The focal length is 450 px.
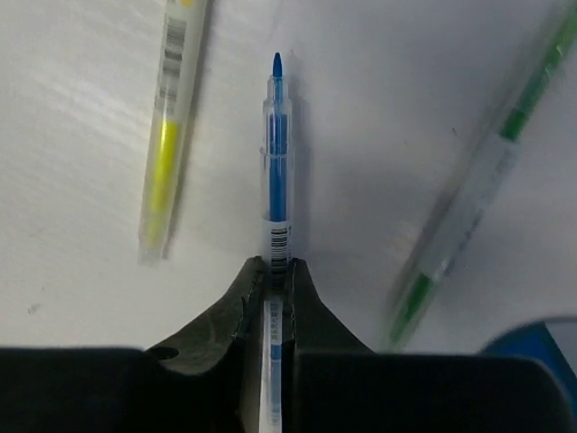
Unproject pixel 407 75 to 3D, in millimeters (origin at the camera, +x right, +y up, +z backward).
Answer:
(32, 38, -122)

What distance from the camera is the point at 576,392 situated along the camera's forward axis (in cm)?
13.0

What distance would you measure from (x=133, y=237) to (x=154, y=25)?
69 mm

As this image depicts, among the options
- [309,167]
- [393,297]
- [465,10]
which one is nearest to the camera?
[465,10]

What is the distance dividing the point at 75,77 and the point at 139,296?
7.8cm

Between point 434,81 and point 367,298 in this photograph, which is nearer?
point 434,81

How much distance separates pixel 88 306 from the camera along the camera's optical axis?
169mm

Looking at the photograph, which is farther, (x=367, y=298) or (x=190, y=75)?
(x=367, y=298)

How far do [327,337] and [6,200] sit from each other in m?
0.124

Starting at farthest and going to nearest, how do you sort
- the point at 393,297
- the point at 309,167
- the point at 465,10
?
the point at 393,297 → the point at 309,167 → the point at 465,10

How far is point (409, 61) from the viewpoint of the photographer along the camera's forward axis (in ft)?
0.395

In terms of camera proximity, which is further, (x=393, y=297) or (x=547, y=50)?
(x=393, y=297)

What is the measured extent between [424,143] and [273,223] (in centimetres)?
5.0

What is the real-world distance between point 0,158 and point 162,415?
13.4cm

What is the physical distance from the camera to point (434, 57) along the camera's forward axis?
0.119 meters

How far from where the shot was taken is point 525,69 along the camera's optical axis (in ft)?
0.389

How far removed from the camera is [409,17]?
0.379 feet

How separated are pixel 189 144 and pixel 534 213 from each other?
0.355ft

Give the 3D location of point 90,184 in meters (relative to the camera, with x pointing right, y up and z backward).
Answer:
(-0.063, 0.010, -0.145)

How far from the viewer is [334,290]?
157 mm

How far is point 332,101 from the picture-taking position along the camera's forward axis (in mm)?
127

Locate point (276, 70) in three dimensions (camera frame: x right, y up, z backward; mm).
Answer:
(-3, 39, -121)

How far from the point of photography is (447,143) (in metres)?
0.130
